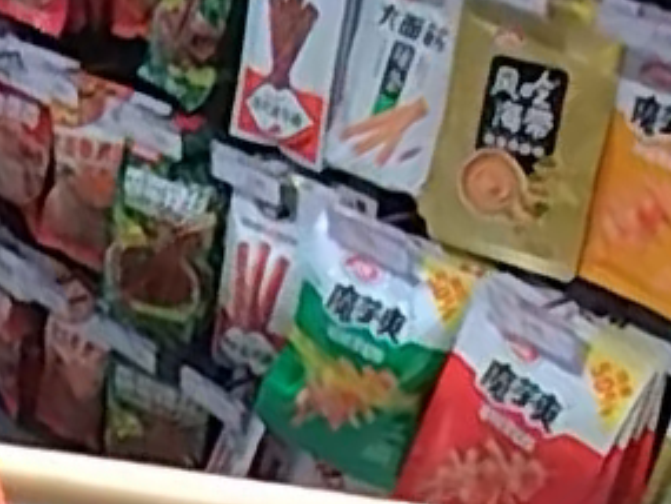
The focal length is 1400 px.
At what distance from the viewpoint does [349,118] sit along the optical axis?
1.50 metres

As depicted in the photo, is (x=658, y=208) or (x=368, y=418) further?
(x=368, y=418)

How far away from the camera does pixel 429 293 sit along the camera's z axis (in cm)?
147.0

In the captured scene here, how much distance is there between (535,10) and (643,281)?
27.7 centimetres

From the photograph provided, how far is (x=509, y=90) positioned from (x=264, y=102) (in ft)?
1.03

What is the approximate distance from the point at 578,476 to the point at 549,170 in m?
0.29

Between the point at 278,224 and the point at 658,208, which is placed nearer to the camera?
the point at 658,208

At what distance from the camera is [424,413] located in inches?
58.30

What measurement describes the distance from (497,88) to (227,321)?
481 millimetres

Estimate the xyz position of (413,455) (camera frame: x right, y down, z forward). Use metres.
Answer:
(0.083, 0.217, 1.498)

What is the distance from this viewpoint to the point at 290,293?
5.222 feet

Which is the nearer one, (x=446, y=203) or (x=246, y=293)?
(x=446, y=203)

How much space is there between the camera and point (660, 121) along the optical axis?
127.4 cm

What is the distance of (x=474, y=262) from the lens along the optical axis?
1.43 meters

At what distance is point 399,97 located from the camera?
4.765 feet

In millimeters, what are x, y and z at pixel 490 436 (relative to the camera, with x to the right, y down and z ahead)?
(157, 187, 1423)

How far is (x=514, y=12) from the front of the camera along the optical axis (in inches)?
52.45

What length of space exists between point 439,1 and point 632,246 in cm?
30.9

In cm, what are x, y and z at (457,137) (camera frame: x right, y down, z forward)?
(12.4, -11.6, 142.6)

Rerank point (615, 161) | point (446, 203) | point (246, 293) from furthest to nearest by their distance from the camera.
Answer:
point (246, 293), point (446, 203), point (615, 161)

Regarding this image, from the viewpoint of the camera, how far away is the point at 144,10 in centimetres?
168.4

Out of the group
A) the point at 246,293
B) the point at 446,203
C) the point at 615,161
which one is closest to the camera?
the point at 615,161

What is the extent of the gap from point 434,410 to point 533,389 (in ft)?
0.41
